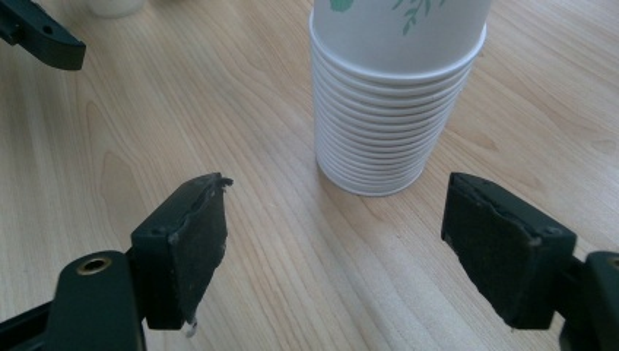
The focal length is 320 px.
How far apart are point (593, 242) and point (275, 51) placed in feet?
0.831

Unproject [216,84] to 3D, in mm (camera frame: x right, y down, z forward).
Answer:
(-74, -73, 254)

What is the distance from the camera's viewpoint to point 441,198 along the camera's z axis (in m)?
0.194

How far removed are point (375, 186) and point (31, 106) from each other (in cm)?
27.7

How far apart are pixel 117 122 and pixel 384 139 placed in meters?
0.204

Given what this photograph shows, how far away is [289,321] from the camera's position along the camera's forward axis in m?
0.164

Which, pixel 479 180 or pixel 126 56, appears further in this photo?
pixel 126 56

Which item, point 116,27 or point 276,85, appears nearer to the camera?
point 276,85

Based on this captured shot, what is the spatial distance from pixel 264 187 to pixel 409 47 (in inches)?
4.97

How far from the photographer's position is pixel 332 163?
7.33 inches

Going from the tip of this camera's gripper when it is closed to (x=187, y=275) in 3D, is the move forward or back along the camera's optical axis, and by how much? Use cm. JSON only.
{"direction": "back", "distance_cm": 4.1}

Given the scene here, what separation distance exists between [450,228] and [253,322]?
117 millimetres

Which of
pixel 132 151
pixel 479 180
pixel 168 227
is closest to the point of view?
pixel 168 227

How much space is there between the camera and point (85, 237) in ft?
0.634

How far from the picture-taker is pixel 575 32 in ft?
0.858

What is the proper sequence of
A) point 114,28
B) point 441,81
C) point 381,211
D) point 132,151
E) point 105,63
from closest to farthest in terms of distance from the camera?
point 441,81 → point 381,211 → point 132,151 → point 105,63 → point 114,28

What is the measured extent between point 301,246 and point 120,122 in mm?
170

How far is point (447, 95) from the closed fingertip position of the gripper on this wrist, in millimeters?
66

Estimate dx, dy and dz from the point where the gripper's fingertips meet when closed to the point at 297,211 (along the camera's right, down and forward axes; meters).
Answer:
(-0.016, 0.016, 0.082)

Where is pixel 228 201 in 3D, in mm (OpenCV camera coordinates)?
(-51, 16, 200)

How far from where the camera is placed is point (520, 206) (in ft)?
0.242

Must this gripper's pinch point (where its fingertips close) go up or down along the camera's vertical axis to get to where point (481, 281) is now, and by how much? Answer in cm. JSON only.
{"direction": "down", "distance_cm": 2.1}

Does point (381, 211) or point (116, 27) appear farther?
point (116, 27)

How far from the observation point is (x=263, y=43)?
276mm

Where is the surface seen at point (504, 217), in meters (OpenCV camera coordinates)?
(0.044, 0.009, 0.071)

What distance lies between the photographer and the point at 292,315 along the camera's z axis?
0.165m

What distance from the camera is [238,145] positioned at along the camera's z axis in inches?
8.74
